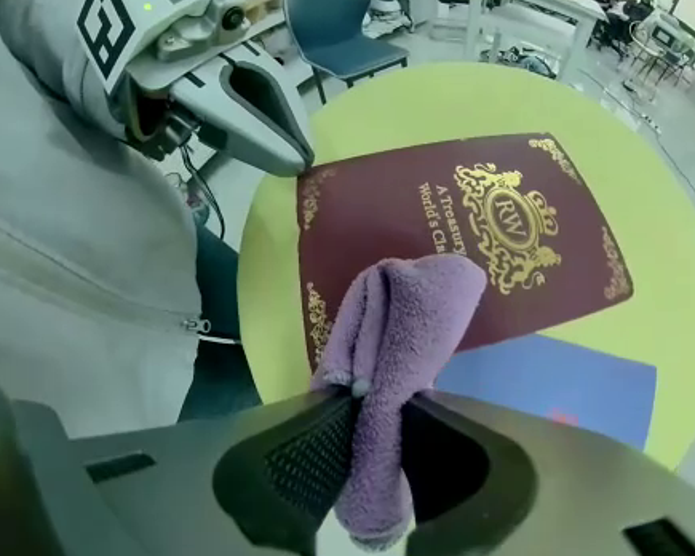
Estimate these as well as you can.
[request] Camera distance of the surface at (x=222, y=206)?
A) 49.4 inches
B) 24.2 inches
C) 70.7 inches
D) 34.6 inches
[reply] A
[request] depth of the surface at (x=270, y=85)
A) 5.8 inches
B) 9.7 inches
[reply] A
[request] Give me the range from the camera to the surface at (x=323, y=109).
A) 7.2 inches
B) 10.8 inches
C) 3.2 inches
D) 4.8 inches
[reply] B
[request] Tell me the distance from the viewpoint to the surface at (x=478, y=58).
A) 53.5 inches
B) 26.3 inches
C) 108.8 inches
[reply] A
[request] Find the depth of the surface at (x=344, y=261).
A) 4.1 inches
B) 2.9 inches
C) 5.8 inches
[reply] C
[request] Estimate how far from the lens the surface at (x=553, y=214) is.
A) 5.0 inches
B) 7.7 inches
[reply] A
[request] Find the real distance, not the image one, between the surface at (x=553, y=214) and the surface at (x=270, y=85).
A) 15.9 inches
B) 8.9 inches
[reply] B
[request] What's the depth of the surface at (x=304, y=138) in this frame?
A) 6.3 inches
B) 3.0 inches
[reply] A
